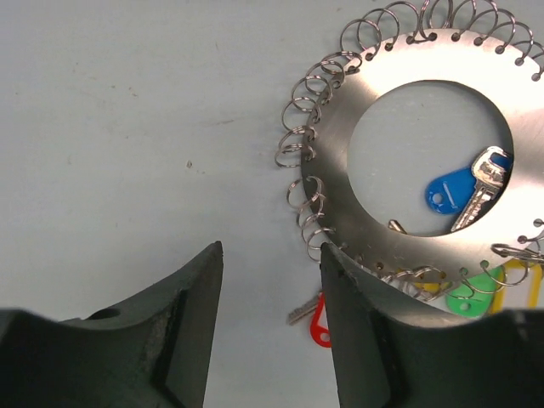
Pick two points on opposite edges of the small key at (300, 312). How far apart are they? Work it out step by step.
True size ≈ 2.7 cm
Endpoints: (287, 323), (319, 299)
Size in the image = √((319 − 287)² + (323 − 299)²) = 40 px
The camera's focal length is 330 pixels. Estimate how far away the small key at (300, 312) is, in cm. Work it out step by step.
Depth = focal length × true size ÷ size in the image = 330 × 2.7 ÷ 40 = 22.3 cm
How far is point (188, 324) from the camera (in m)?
0.090
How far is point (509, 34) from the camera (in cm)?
17.6
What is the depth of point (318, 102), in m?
0.194
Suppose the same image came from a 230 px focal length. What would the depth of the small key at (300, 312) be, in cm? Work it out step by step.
Depth = focal length × true size ÷ size in the image = 230 × 2.7 ÷ 40 = 15.5 cm
